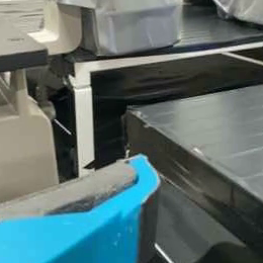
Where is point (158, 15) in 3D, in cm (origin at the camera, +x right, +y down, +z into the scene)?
(2.3, -9.9, 37.7)

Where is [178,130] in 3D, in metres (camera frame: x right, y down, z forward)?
(0.024, -0.001, 0.231)

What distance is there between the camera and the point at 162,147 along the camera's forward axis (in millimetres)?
231

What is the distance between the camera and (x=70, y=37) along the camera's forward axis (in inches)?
14.52

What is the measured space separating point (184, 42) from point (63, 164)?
17.0 cm

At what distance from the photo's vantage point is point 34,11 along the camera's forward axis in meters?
0.673

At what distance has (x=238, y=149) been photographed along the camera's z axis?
21.0cm

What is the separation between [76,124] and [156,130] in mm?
166

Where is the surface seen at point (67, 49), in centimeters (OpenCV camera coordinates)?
(-5.5, -7.1, 37.3)

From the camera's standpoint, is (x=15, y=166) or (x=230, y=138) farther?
(x=15, y=166)

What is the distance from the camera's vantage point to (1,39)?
1.061ft

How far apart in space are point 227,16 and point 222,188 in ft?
1.255

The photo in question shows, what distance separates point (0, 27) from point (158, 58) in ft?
0.462

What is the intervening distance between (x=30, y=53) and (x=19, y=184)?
0.121 m

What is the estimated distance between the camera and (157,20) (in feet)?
1.243

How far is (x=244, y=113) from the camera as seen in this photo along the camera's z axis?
250 mm

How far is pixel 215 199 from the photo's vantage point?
19.8 centimetres

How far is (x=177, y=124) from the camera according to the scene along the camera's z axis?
0.238 metres

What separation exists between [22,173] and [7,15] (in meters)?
0.363
